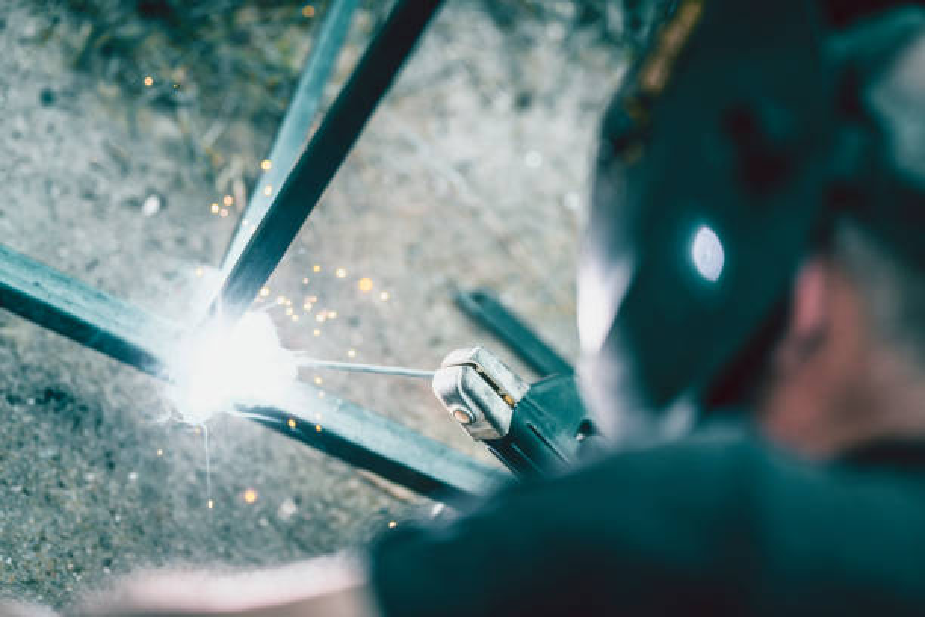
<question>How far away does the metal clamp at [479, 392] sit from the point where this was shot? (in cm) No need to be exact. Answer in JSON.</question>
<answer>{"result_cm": 41}</answer>
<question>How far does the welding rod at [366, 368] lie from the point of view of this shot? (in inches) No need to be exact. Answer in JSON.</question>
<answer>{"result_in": 18}</answer>
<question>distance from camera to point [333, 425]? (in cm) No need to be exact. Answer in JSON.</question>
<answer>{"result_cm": 47}</answer>
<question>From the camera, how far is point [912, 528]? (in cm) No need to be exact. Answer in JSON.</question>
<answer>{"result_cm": 22}</answer>
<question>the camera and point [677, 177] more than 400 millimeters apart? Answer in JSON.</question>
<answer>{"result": false}</answer>
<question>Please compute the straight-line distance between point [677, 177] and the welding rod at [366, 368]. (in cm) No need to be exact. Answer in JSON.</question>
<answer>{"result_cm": 24}</answer>
